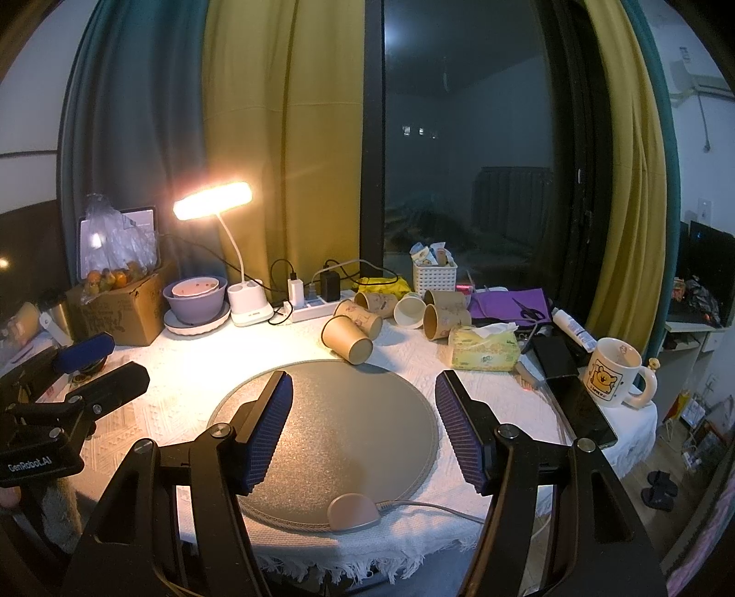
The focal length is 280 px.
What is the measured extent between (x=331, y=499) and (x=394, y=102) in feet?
2.76

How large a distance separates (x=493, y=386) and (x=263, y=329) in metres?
0.47

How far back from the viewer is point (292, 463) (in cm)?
28.4

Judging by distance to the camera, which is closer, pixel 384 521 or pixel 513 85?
pixel 384 521

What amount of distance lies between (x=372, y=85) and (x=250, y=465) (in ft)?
2.58

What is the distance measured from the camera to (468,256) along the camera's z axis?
0.88m

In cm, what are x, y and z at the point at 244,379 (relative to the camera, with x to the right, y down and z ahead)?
(-20.2, 13.4, 43.3)

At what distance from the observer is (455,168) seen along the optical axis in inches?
29.48

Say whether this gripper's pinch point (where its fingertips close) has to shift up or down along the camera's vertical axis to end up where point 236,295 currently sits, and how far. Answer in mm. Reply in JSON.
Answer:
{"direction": "up", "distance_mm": 46}

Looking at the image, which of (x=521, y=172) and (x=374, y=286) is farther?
(x=521, y=172)

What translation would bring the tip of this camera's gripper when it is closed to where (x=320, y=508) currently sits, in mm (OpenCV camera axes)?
(-45, 178, 102)

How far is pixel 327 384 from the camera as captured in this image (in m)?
0.43

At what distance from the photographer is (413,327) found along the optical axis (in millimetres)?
607

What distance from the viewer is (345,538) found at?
201mm

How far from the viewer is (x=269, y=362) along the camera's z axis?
486 millimetres

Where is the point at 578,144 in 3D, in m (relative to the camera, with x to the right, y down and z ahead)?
(0.817, -0.592, 0.721)

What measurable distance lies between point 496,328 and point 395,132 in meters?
0.56

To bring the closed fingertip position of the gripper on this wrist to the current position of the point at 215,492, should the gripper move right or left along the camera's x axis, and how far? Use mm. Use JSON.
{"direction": "left", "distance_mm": 36}

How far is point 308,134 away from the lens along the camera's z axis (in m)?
0.53

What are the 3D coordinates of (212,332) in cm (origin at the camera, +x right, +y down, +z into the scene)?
(-34.2, 7.3, 57.1)

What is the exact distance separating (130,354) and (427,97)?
0.99 metres

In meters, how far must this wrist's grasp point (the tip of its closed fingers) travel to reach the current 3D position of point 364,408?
0.27

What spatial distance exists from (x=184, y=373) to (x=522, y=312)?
0.71 m

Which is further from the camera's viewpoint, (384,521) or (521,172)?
(521,172)

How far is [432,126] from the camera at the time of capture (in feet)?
2.23

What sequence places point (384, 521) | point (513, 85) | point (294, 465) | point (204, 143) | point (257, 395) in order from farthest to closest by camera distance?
point (513, 85)
point (204, 143)
point (257, 395)
point (294, 465)
point (384, 521)

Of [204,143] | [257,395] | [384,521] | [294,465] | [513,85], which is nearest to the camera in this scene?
[384,521]
